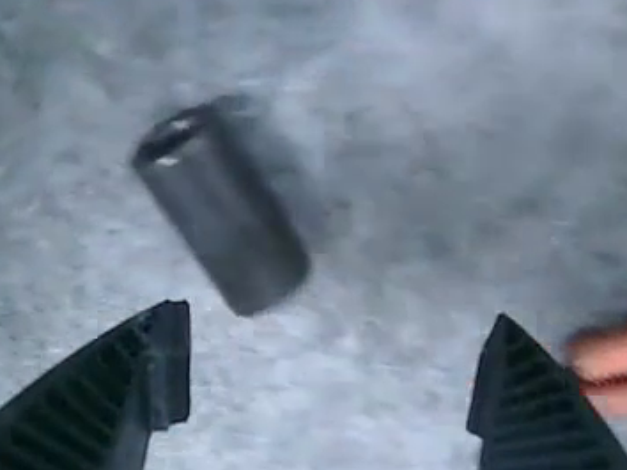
Measured across, the loose sleeve comes to 1.7cm.
The longest side of the loose sleeve is approximately 3.7cm.
